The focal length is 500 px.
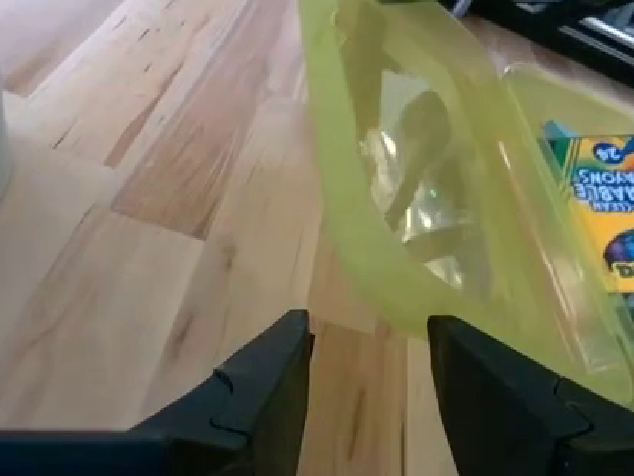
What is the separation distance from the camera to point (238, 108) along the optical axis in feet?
0.85

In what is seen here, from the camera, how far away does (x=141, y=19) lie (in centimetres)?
28.6

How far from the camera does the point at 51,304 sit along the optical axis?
6.31 inches

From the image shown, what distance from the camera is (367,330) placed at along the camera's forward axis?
19.4cm

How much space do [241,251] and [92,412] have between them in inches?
3.15

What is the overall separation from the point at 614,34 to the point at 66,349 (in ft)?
1.96

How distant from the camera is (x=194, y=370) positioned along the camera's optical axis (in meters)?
0.16

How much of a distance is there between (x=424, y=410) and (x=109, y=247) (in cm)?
12.8

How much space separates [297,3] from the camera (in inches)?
14.48

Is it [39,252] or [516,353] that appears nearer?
[516,353]

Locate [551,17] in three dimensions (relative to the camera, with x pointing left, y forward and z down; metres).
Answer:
(-0.228, 0.475, -0.213)

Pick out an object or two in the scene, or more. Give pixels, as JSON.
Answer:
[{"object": "lid", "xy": [369, 200]}]

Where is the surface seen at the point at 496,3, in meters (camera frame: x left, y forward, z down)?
(-0.173, 0.475, -0.225)

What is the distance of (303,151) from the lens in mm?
256

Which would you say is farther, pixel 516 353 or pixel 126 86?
pixel 126 86

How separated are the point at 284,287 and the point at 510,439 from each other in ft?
0.43

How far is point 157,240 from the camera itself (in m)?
0.19

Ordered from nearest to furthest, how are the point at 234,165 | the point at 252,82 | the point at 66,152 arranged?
1. the point at 66,152
2. the point at 234,165
3. the point at 252,82
